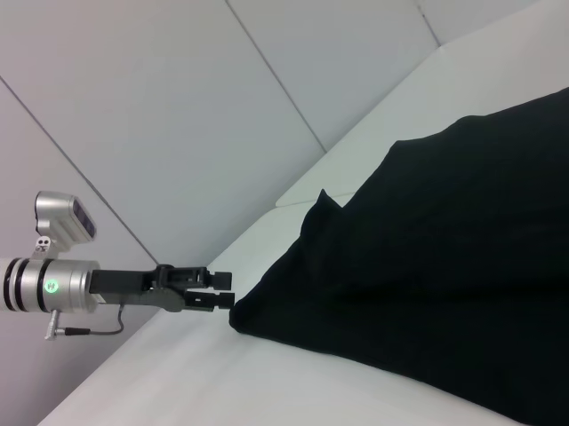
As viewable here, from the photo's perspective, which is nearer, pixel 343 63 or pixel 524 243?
pixel 524 243

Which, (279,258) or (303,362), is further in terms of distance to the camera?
(279,258)

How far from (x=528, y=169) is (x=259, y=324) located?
0.316 m

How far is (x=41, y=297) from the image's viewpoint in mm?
577

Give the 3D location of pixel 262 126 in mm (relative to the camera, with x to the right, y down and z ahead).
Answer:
(-54, -174, 1060)

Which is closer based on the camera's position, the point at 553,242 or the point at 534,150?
the point at 553,242

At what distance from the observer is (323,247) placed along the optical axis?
66.3cm

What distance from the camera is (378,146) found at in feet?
2.981

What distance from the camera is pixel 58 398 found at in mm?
883

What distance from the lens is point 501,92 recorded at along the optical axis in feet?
2.500

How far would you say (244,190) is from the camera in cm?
104.2

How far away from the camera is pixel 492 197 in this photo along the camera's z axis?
1.718 feet

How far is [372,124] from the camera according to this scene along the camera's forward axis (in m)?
1.065

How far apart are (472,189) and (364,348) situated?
8.92 inches

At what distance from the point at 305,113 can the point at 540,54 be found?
457 millimetres

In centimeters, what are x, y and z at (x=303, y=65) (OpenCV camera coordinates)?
(2.8, -30.6, 110.3)

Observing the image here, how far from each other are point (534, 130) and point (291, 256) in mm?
316

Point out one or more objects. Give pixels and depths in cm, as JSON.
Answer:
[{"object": "shirt", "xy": [426, 267], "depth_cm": 48.7}]
